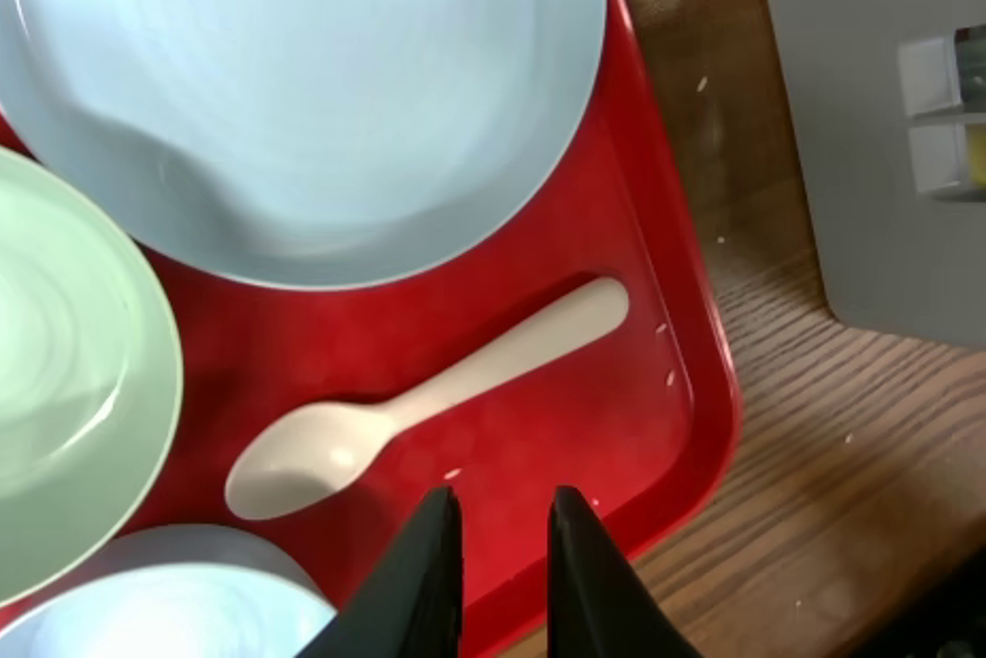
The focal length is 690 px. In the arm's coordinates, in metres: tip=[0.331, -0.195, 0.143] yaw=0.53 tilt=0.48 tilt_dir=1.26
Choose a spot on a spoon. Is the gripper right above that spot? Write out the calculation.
Spoon: at (424, 403)
Going straight down, the gripper lands at: (346, 316)
Gap right in the picture: about 0.025 m
Gap up in the picture: about -0.032 m
Picture right, in the arm's axes = (cos(yaw), sin(yaw)) = (cos(0.53), sin(0.53)) = (0.863, 0.506)
Picture up, in the arm's axes = (-sin(yaw), cos(yaw)) = (-0.506, 0.863)
Move = gap right * picture right + gap up * picture up = 0.025 * (0.863, 0.506) + (-0.032) * (-0.506, 0.863) = (0.038, -0.015) m
Goal = tip + move = (0.331, -0.195) + (0.038, -0.015) = (0.369, -0.210) m
Distance to move = sqrt(0.038^2 + (-0.015)^2) = 0.041 m
Lined up (within 0.02 m)? 0.041 >= 0.02, so no
